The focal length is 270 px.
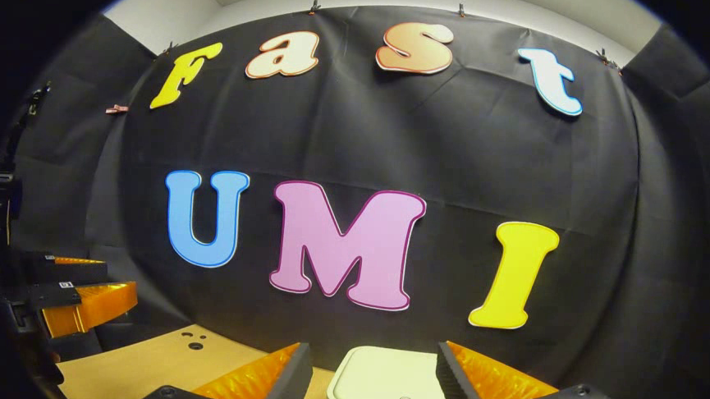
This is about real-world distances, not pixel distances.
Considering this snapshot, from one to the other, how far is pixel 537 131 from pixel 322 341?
0.823 metres

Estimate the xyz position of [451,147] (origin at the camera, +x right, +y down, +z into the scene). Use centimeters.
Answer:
(20.5, -13.4, 54.0)

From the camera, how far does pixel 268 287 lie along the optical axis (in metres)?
0.627

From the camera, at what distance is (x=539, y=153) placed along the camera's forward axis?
49.3 cm

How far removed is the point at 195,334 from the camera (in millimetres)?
705

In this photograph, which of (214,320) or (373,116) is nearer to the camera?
(373,116)

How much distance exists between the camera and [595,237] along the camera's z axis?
1.449ft

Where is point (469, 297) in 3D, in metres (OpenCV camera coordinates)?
(0.260, 0.246, 0.518)

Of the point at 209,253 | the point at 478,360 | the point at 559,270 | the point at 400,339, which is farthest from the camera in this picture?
the point at 209,253

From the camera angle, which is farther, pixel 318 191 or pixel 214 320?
pixel 214 320

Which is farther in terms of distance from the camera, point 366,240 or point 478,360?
point 366,240

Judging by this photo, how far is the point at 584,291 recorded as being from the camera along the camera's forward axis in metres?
0.440

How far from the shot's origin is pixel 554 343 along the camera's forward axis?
0.453 metres

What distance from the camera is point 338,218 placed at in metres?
0.580

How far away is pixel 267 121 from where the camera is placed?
0.624 meters

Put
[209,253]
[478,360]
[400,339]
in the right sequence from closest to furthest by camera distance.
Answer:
[478,360]
[400,339]
[209,253]

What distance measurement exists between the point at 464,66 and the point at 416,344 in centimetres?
80.6

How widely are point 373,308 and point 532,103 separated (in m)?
0.692

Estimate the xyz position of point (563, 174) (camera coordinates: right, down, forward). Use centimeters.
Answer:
(48.1, -9.0, 47.6)

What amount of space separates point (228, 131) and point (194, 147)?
0.124 metres

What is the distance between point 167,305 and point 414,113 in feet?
3.579

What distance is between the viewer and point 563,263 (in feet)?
1.514

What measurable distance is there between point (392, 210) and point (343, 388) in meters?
0.399
